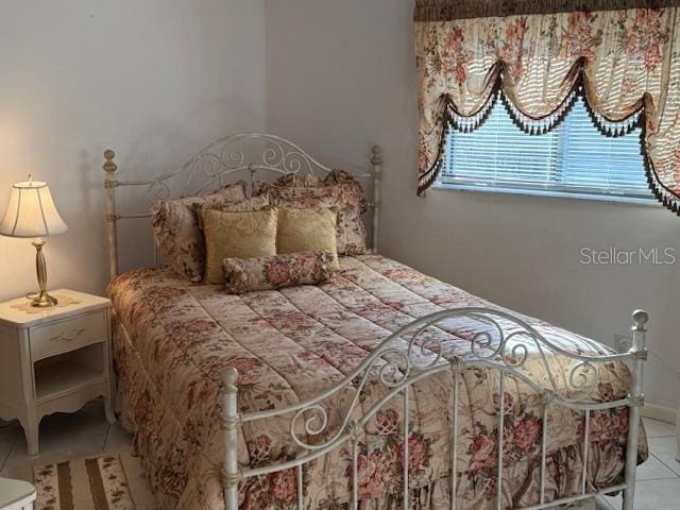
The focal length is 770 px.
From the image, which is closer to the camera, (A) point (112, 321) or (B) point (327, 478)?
(B) point (327, 478)

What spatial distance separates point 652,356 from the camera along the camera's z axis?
11.8 feet

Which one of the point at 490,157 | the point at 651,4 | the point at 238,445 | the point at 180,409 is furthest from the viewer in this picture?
the point at 490,157

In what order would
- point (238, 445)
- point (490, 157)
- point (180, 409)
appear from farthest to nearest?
point (490, 157) > point (180, 409) > point (238, 445)

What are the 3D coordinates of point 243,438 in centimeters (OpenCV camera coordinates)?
(-26, 50, 211)

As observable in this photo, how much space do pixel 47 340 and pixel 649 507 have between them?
2.46 m

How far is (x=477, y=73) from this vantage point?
376 centimetres

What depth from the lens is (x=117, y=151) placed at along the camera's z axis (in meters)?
3.88

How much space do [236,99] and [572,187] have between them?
1921 mm

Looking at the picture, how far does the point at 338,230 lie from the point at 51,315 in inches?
57.1

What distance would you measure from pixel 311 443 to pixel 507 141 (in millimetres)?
2206

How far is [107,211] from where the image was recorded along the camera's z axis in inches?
148

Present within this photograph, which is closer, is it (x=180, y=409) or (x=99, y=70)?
(x=180, y=409)

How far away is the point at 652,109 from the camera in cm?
326

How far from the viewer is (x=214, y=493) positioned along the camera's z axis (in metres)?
2.05

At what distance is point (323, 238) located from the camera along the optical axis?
3.68m

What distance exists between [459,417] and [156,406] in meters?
1.11

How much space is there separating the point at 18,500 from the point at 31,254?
205 cm

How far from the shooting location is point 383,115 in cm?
423

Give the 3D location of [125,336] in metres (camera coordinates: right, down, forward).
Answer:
(-0.95, 0.36, 3.41)

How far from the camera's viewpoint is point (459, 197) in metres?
4.04

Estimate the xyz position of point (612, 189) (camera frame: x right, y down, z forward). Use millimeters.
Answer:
(1260, -302, 3570)

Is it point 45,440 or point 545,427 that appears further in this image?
point 45,440
